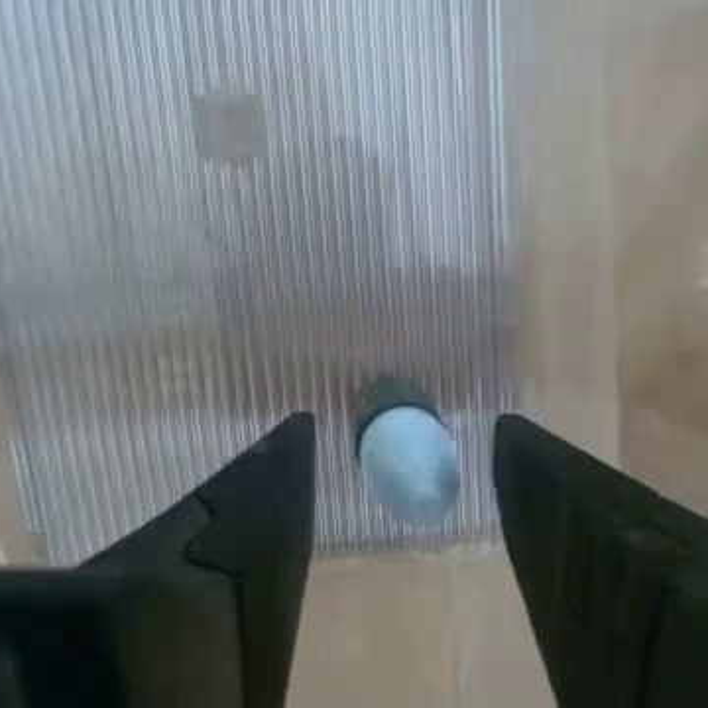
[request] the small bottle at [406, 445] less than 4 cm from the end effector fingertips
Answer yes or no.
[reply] Yes.
